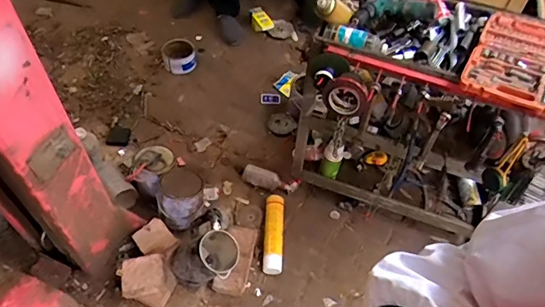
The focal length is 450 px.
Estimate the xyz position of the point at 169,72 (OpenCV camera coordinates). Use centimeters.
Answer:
(-47.3, -37.4, 204.3)

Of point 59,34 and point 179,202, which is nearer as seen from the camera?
point 179,202

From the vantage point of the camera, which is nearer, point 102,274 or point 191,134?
point 102,274

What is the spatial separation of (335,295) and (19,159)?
105.8cm

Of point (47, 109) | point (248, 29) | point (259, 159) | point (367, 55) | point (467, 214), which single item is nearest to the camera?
point (47, 109)

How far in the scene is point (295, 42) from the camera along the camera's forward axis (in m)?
2.157

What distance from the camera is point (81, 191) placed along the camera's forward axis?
3.981 feet

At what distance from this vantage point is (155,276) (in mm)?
1419

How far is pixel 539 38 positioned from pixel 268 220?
3.332ft

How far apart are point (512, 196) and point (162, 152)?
1124 millimetres

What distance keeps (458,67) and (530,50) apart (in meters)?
0.166

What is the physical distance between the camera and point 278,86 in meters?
2.054

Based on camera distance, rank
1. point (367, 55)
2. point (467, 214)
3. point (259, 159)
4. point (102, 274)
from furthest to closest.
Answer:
1. point (259, 159)
2. point (467, 214)
3. point (102, 274)
4. point (367, 55)

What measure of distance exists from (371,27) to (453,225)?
0.771 m

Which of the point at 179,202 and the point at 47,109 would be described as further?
the point at 179,202

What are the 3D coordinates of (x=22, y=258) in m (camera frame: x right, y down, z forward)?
(-0.839, 0.351, 1.503)

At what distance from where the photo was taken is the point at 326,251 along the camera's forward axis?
1652 mm

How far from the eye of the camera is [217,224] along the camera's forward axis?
1391 mm

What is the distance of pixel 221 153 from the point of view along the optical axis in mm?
1828

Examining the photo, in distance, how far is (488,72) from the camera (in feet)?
3.484

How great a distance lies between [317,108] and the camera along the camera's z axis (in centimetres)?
136.7

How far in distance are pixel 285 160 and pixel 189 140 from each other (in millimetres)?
401

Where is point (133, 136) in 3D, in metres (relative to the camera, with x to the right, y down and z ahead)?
(-0.573, -0.069, 1.834)
